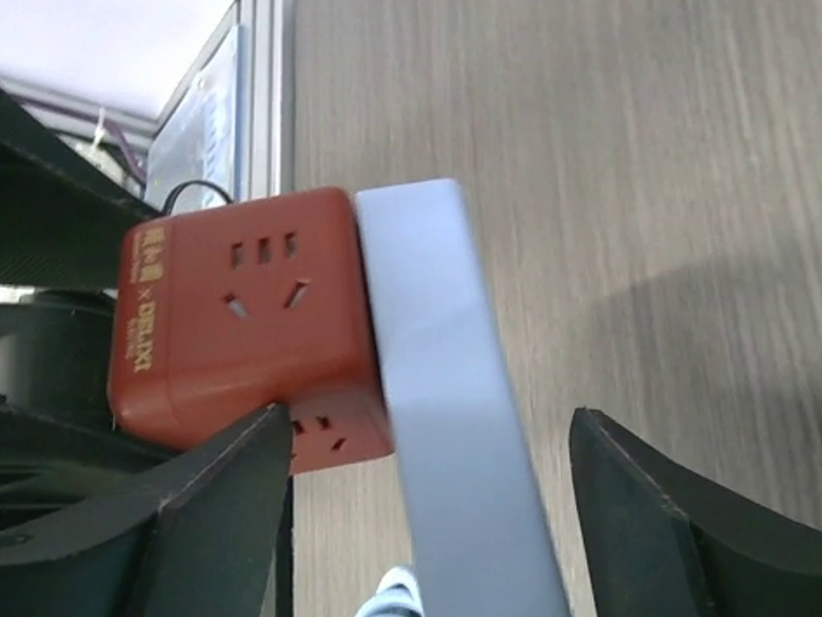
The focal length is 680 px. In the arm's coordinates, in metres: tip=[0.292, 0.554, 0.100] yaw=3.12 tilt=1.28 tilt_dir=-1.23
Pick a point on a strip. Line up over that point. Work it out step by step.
Strip: at (455, 478)
Going straight down, the gripper lands at: (427, 419)
Offset right in the image: about 0.012 m
Offset up in the image: about -0.014 m
Image right, in the arm's axes = (cos(yaw), sin(yaw)) = (cos(3.12), sin(3.12)) = (-1.000, 0.022)
Image up, in the arm's axes = (-sin(yaw), cos(yaw)) = (-0.022, -1.000)
Move = offset right * image right + offset up * image up = 0.012 * (-1.000, 0.022) + (-0.014) * (-0.022, -1.000) = (-0.012, 0.014) m
New position = tip + move = (0.292, 0.554) + (-0.012, 0.014) = (0.280, 0.568) m
Length of the move = sqrt((-0.012)^2 + 0.014^2) = 0.018 m
Lined up to begin with (within 0.02 m)? 0.018 < 0.02, so yes
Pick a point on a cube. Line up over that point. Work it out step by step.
Cube: at (237, 330)
Going straight down, the gripper lands at: (427, 419)
Offset right in the image: about -0.022 m
Offset up in the image: about 0.018 m
Image right, in the arm's axes = (cos(yaw), sin(yaw)) = (cos(3.12), sin(3.12)) = (-1.000, 0.022)
Image up, in the arm's axes = (-sin(yaw), cos(yaw)) = (-0.022, -1.000)
Move = offset right * image right + offset up * image up = -0.022 * (-1.000, 0.022) + 0.018 * (-0.022, -1.000) = (0.022, -0.018) m
New position = tip + move = (0.292, 0.554) + (0.022, -0.018) = (0.314, 0.536) m
Length of the move = sqrt(0.022^2 + (-0.018)^2) = 0.028 m
Lined up to begin with (within 0.02 m)? 0.028 >= 0.02, so no
